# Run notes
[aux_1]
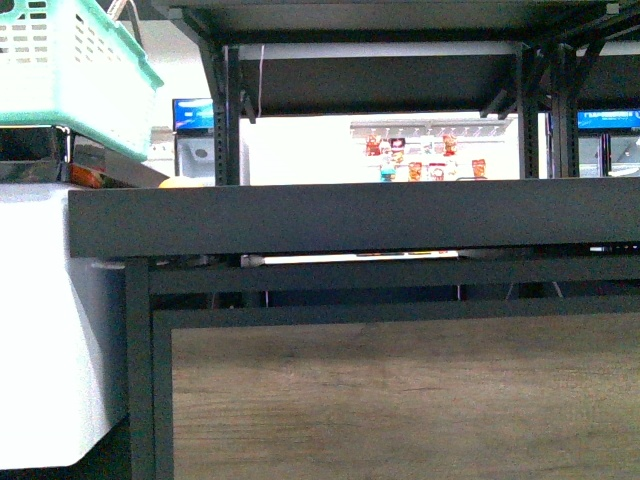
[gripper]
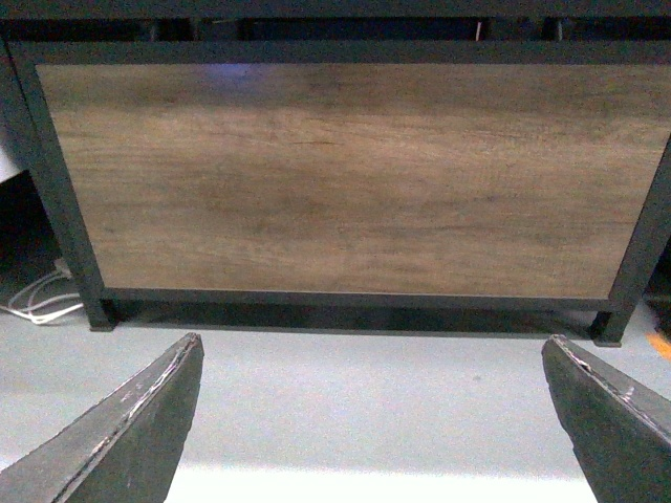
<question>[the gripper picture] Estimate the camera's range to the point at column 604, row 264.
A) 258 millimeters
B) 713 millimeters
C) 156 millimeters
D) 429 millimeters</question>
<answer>B</answer>
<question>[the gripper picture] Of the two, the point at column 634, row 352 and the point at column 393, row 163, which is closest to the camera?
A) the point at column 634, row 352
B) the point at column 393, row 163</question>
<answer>B</answer>
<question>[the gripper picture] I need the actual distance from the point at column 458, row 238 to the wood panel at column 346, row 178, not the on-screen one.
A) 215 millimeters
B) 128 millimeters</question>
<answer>A</answer>
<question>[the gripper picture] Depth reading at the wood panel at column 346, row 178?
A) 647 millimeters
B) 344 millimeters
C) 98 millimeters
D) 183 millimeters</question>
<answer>A</answer>
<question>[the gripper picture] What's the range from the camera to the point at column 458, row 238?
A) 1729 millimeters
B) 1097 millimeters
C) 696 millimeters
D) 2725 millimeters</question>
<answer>C</answer>
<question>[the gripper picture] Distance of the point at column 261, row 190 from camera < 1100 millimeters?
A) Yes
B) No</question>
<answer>A</answer>
